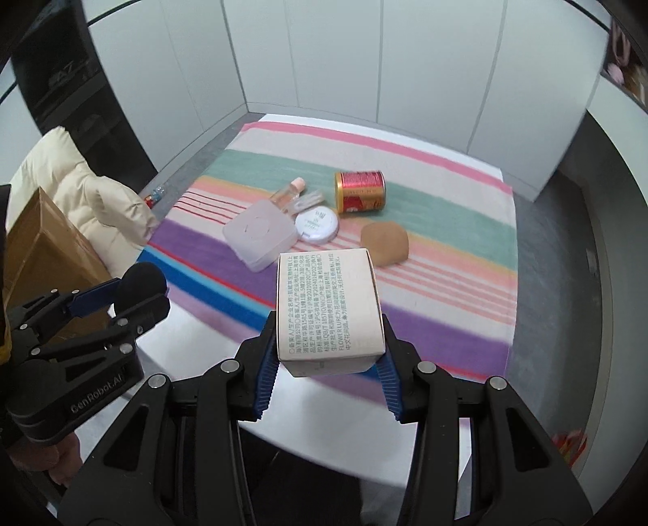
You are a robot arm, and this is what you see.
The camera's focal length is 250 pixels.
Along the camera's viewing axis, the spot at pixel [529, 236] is 83 cm out.
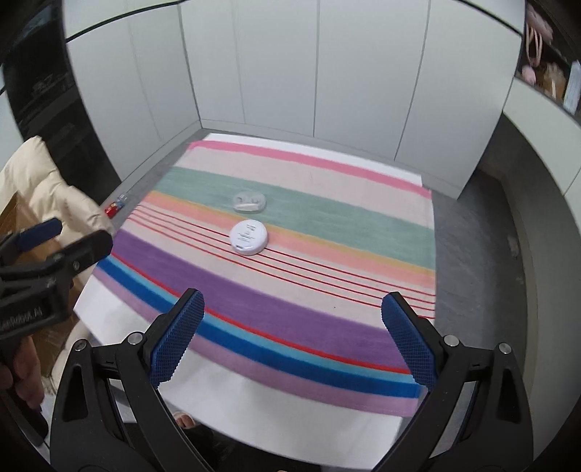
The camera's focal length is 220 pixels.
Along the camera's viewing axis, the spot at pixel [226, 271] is 31 cm out.
